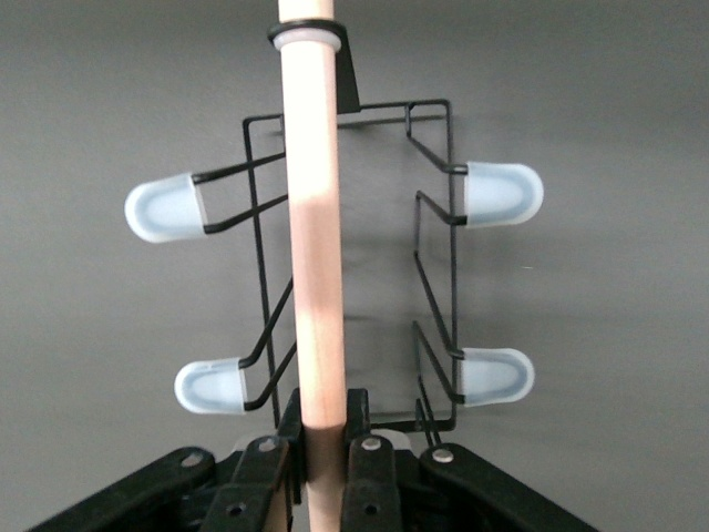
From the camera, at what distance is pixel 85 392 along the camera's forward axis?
359mm

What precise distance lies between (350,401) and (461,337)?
0.647 ft

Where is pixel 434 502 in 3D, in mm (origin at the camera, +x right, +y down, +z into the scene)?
(19, 58, 107)

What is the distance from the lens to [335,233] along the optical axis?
0.402 feet

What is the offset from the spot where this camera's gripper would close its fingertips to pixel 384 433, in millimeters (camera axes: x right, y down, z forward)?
(26, 35, 90)

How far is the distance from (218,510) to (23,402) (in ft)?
1.257

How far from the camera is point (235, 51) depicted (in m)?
0.302

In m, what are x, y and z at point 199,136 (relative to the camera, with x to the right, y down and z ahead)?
(-0.116, -0.098, 0.314)

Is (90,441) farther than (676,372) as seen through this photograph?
Yes

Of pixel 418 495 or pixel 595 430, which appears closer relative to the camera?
pixel 418 495

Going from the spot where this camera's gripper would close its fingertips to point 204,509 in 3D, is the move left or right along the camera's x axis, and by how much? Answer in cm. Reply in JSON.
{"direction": "left", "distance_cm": 2.8}

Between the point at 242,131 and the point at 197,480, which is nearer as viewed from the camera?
the point at 197,480

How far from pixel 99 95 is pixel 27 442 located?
0.987 ft

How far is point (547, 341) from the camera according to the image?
0.324 m

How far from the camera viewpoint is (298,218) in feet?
0.394

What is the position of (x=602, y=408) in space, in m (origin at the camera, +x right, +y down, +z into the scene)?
(0.190, 0.107, 0.331)

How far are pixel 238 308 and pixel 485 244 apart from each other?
19.4 cm

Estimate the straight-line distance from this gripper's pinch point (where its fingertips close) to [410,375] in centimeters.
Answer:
18.1

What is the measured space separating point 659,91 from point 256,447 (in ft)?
1.096

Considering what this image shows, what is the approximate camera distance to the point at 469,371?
0.498ft

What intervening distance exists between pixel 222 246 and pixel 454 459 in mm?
263

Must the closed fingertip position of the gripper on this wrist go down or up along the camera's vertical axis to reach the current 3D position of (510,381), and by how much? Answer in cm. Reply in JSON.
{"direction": "up", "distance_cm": 2.3}

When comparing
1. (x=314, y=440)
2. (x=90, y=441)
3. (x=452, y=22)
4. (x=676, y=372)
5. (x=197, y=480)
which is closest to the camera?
(x=197, y=480)

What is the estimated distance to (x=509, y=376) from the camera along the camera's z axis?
0.150 meters

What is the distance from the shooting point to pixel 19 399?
1.195 feet

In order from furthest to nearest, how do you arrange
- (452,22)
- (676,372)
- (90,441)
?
(90,441)
(676,372)
(452,22)

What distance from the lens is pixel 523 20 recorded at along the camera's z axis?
11.26 inches
